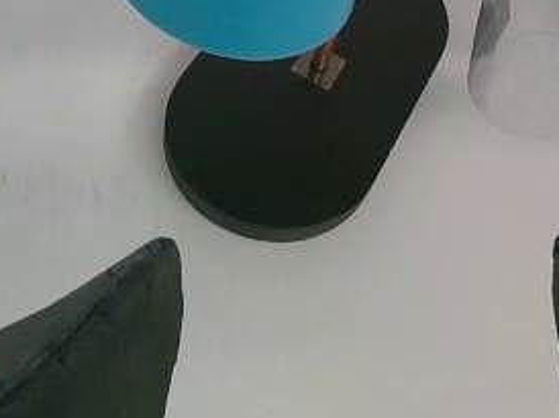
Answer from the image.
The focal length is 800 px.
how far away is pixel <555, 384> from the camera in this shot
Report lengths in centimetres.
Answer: 40.7 centimetres
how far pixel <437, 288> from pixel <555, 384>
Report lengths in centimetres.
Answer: 7.9 centimetres
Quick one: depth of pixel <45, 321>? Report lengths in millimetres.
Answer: 110 millimetres
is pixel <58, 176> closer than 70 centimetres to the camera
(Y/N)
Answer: Y
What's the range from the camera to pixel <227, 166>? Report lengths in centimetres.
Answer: 41.9 centimetres
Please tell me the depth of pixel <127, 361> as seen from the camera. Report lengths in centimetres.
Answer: 12.1 centimetres
